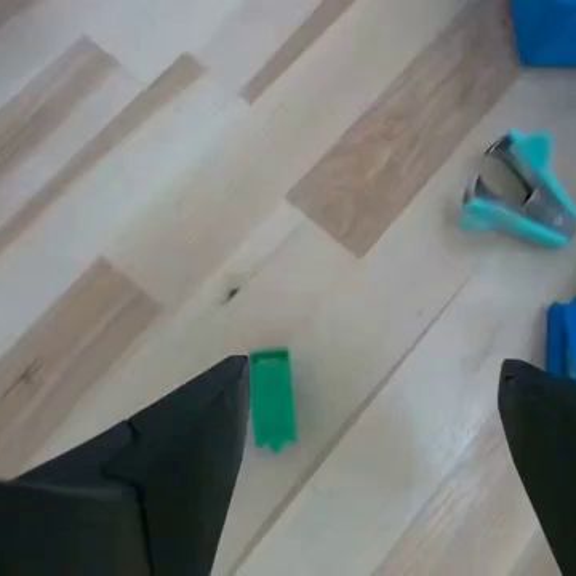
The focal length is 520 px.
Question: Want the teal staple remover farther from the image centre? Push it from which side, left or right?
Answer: left

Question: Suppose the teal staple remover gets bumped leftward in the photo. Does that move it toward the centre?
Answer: yes

